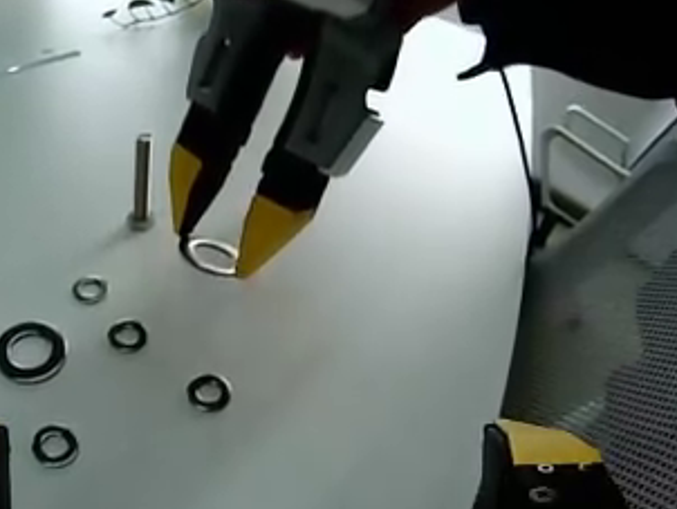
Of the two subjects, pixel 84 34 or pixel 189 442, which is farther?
pixel 84 34

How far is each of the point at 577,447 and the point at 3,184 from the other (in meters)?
0.35

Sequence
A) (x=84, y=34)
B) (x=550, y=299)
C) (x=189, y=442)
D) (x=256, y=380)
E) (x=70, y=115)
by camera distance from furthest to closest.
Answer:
(x=84, y=34), (x=70, y=115), (x=550, y=299), (x=256, y=380), (x=189, y=442)

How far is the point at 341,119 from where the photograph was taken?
0.19m

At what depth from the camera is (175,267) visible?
25.6cm

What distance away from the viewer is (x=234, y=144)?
0.719 ft

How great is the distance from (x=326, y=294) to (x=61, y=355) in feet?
0.49

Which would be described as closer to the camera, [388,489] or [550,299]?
[388,489]

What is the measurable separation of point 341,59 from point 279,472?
0.547 feet

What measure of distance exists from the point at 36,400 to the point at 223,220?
0.17 meters

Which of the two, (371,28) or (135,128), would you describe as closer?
(371,28)

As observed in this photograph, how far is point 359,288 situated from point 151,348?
0.13 meters

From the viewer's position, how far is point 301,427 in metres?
0.20

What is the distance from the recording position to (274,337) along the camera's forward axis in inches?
9.35

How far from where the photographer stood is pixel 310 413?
20.7 centimetres

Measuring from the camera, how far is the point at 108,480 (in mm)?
151

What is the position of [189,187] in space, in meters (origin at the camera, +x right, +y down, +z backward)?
(-0.071, -0.032, -0.219)

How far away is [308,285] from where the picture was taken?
0.28 metres

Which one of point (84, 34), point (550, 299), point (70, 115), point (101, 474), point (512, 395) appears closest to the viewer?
point (101, 474)

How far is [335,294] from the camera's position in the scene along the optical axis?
0.28m

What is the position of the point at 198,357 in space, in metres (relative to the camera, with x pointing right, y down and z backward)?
(-0.064, 0.049, -0.212)

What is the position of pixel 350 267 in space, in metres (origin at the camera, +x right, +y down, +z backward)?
(0.008, 0.008, -0.302)

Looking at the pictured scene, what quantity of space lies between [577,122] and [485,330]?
7.824 feet
